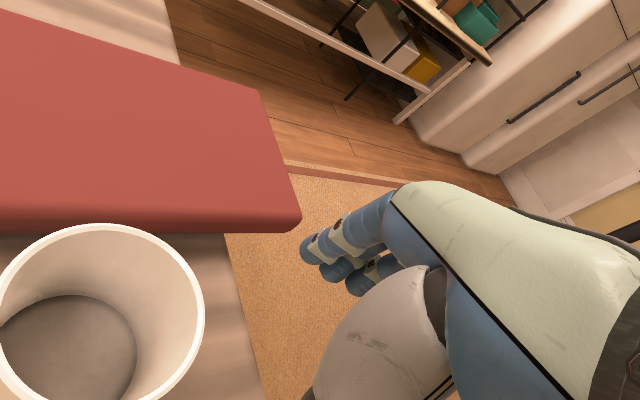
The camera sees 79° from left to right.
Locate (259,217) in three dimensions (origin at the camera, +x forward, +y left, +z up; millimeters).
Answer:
(351, 55, -16)

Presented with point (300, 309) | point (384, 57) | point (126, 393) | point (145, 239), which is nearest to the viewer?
point (145, 239)

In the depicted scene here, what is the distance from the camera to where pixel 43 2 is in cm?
36.1

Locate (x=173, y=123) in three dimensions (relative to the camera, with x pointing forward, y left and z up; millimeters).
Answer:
(339, 128, 67)

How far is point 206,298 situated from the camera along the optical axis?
0.311 meters

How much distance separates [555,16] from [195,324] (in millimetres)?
2886

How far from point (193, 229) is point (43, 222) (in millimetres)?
104

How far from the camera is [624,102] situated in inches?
129.18

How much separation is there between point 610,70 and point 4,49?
3.405m

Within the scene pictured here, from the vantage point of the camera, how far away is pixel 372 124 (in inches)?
103.22

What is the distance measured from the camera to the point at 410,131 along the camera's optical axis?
301.8cm

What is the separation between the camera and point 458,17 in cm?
225.3

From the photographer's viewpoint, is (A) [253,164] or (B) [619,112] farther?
(B) [619,112]

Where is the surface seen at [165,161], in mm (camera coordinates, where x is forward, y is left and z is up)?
(311, 124, 31)

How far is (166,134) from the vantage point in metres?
0.327

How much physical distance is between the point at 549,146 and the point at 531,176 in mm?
316

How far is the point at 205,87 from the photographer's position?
0.393m

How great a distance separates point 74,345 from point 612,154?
4094 mm

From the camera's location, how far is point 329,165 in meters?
2.002

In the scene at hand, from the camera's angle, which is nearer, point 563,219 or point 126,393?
point 126,393

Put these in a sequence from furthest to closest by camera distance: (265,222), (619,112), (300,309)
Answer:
(619,112), (300,309), (265,222)

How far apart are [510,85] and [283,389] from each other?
2.466m

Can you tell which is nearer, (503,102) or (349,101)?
(349,101)
